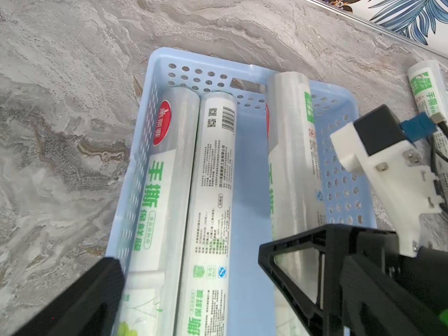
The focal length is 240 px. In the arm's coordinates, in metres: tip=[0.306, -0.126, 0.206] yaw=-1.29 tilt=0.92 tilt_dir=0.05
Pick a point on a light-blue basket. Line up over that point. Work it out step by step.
Light-blue basket: pixel (203, 73)
Where the gripper would land: (187, 259)
Offset right in the picture: about 0.002 m
Offset up in the picture: about 0.180 m
Picture right, in the arm's axes = (cos(yaw), sin(yaw)) = (cos(-1.29), sin(-1.29)) = (0.277, -0.961)
Picture up, in the arm's axes = (-sin(yaw), cos(yaw)) = (0.961, 0.277)
Move = offset right * picture right + offset up * picture up = 0.002 * (0.277, -0.961) + 0.180 * (0.961, 0.277) = (0.174, 0.048) m
Target = tip + move = (0.306, -0.126) + (0.174, 0.048) = (0.480, -0.078) m
Length of the move = sqrt(0.174^2 + 0.048^2) = 0.180 m
Lined up before the move (within 0.02 m)? 0.180 >= 0.02, so no
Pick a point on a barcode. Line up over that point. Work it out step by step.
Barcode: pixel (227, 114)
Where the gripper would land: (187, 259)
Offset right in the picture: about 0.036 m
Offset up in the picture: about 0.146 m
Picture right, in the arm's axes = (cos(yaw), sin(yaw)) = (cos(-1.29), sin(-1.29)) = (0.277, -0.961)
Picture up, in the arm's axes = (-sin(yaw), cos(yaw)) = (0.961, 0.277)
Move = offset right * picture right + offset up * picture up = 0.036 * (0.277, -0.961) + 0.146 * (0.961, 0.277) = (0.150, 0.006) m
Target = tip + move = (0.306, -0.126) + (0.150, 0.006) = (0.456, -0.120) m
Length of the move = sqrt(0.150^2 + 0.006^2) = 0.150 m
Lined up before the move (within 0.02 m)? 0.150 >= 0.02, so no
